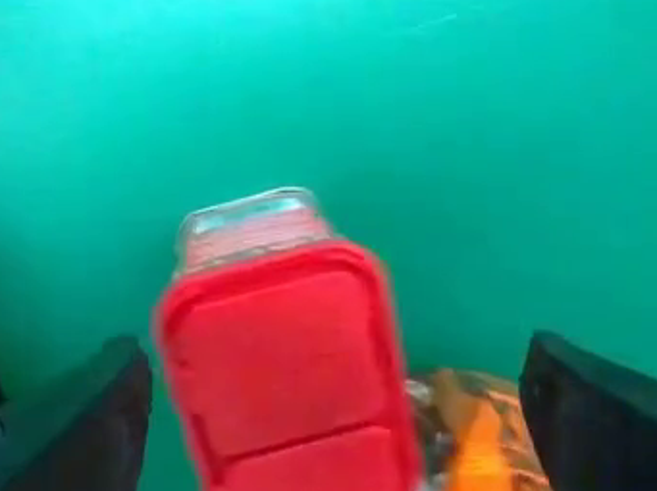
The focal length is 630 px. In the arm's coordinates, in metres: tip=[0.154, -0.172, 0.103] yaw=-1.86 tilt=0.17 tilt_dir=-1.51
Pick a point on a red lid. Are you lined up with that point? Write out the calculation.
Red lid: pixel (278, 335)
Spot straight below the gripper: (314, 327)
Offset right in the image: about -0.008 m
Offset up in the image: about -0.002 m
Image right, in the arm's axes = (cos(yaw), sin(yaw)) = (cos(-1.86), sin(-1.86)) = (-0.285, -0.958)
Image up, in the arm's axes = (-sin(yaw), cos(yaw)) = (0.958, -0.285)
Move = offset right * image right + offset up * image up = -0.008 * (-0.285, -0.958) + (-0.002) * (0.958, -0.285) = (0.000, 0.008) m
Target = tip + move = (0.154, -0.172) + (0.000, 0.008) = (0.154, -0.164) m
Distance to move = sqrt(0.000^2 + 0.008^2) = 0.008 m
Lined up (within 0.02 m)? 0.008 < 0.02, so yes
